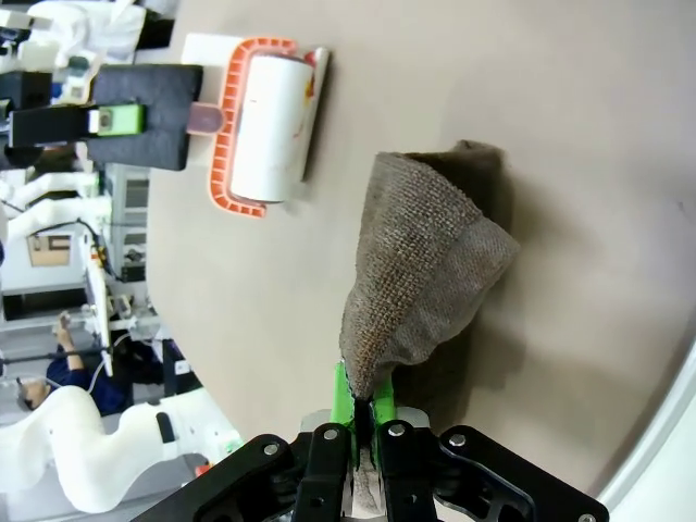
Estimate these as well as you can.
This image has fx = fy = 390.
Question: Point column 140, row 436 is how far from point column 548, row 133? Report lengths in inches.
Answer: 26.6 inches

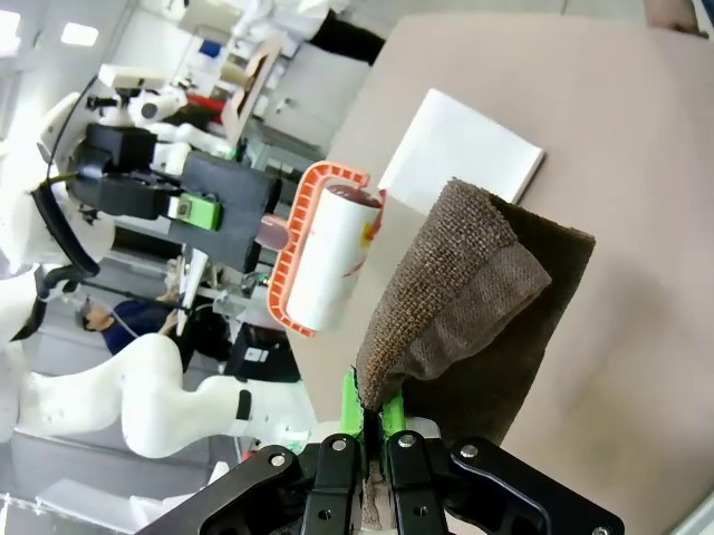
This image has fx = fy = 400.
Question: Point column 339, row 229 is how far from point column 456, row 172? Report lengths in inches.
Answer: 5.6 inches

